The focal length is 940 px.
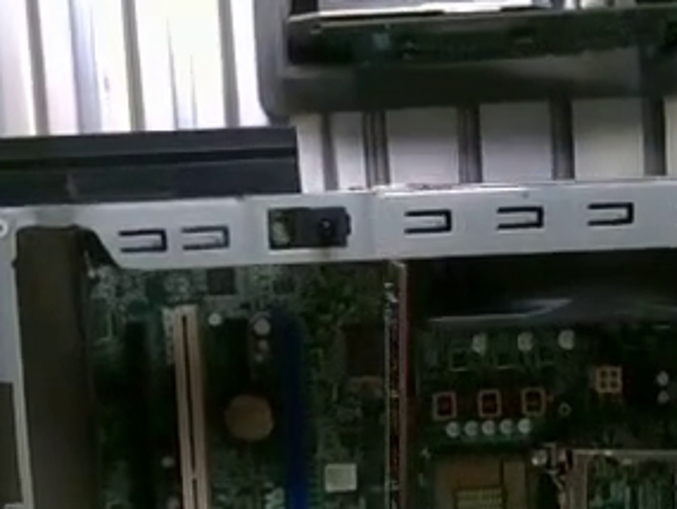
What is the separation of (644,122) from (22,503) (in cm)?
29.1

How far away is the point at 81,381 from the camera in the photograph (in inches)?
14.83

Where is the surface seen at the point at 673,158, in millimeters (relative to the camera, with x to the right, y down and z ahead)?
(141, -40, 399)

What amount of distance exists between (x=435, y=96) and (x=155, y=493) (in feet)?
0.66

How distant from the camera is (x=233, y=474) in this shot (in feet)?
1.27

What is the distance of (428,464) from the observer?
388 mm

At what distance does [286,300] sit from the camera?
386 millimetres

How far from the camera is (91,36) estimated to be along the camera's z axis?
0.39 metres

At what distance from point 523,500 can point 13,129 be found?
0.26 meters

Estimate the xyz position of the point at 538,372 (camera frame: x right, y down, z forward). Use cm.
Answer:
(8.3, 4.9, 38.9)

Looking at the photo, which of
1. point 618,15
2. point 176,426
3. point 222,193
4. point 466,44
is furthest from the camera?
point 176,426

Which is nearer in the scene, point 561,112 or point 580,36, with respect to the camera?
point 580,36

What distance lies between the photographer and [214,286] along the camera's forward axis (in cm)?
38.4

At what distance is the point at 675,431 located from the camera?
0.39 metres

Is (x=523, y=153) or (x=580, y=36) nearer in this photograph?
(x=580, y=36)

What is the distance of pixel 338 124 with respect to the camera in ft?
1.29

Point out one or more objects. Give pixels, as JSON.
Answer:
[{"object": "ram", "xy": [400, 403]}]

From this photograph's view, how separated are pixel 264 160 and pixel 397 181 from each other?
0.16 m
